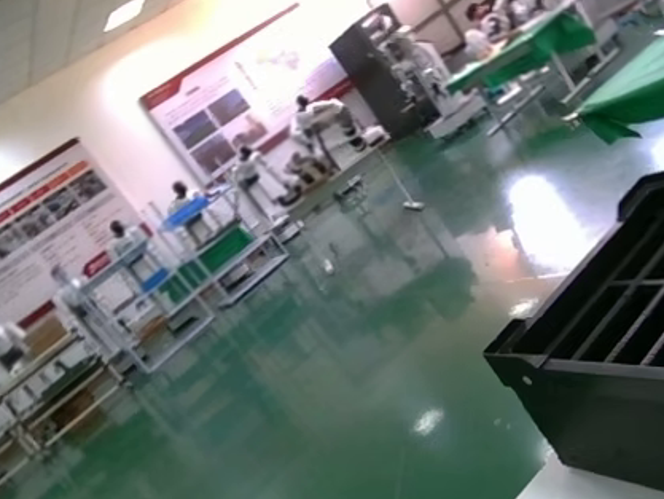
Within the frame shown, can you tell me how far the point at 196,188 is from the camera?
7769 mm

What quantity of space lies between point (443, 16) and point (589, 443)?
26.283 feet

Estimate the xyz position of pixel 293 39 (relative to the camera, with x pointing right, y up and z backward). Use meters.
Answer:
(-0.502, 2.767, -8.435)

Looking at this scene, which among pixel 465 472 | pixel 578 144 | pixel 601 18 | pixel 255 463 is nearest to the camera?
pixel 465 472

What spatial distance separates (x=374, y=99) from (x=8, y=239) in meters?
4.644

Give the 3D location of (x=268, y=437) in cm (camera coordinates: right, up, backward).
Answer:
(-34.8, -103.2, -337.7)

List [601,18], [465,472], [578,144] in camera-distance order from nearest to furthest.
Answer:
1. [465,472]
2. [578,144]
3. [601,18]

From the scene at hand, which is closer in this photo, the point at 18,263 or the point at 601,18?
the point at 601,18

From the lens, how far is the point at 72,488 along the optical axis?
183.01 inches

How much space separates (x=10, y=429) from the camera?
5845 millimetres

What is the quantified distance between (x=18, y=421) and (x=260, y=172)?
11.989ft

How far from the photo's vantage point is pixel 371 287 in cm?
450.0

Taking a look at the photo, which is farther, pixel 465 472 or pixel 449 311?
pixel 449 311

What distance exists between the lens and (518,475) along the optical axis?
6.447ft

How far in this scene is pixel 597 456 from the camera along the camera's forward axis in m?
0.595

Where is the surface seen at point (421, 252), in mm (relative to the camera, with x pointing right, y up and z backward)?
(637, -27, -4470)

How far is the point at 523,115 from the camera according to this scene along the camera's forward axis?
19.611 feet

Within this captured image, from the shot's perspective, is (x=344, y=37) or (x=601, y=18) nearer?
(x=601, y=18)

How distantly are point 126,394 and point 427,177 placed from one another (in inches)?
144.57

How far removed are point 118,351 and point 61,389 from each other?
653 millimetres

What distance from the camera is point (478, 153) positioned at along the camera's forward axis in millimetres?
5694

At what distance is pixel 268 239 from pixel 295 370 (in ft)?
10.397

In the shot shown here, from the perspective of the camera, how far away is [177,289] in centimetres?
658.6
